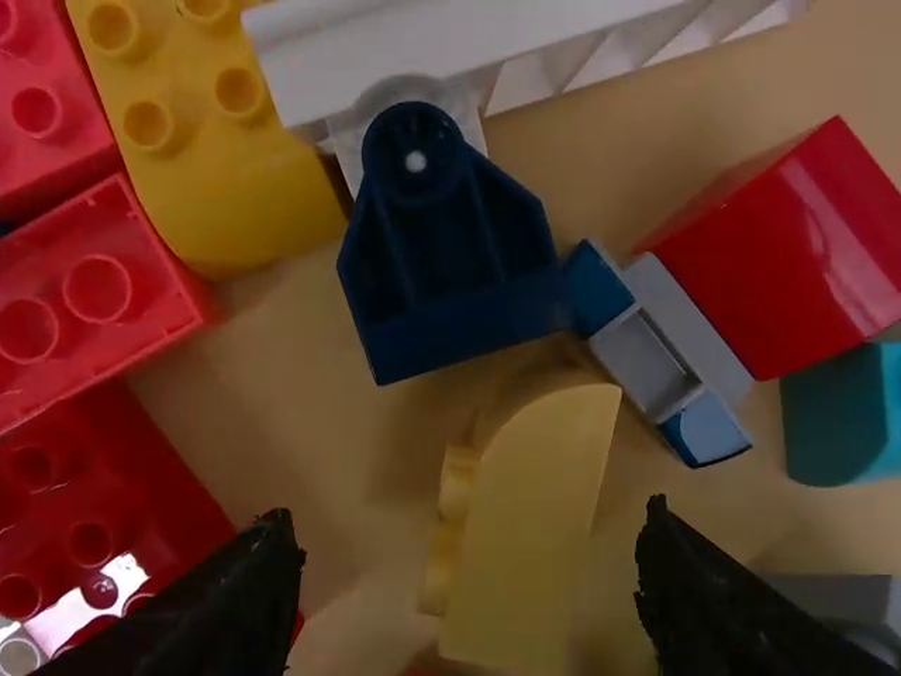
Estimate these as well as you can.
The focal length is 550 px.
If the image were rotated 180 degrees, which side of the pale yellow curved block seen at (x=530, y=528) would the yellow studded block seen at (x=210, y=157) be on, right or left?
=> right
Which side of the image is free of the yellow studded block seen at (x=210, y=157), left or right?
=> right
